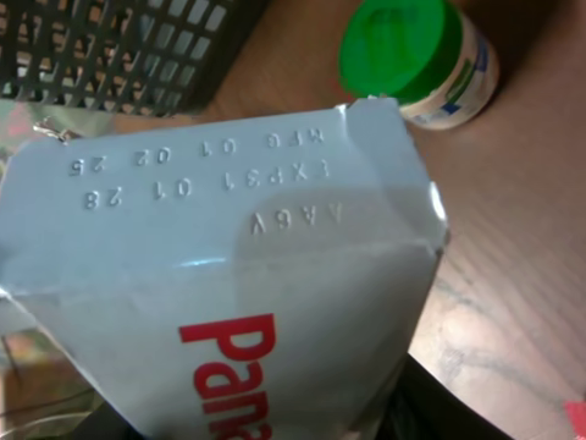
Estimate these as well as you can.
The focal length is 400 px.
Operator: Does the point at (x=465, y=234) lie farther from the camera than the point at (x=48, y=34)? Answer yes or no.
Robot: No.
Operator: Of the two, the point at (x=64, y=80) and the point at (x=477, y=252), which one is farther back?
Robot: The point at (x=64, y=80).
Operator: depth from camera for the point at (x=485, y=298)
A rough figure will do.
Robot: 10 inches.
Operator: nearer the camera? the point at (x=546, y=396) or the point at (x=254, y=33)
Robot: The point at (x=546, y=396).
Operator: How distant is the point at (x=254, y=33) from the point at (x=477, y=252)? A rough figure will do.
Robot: 13 inches.
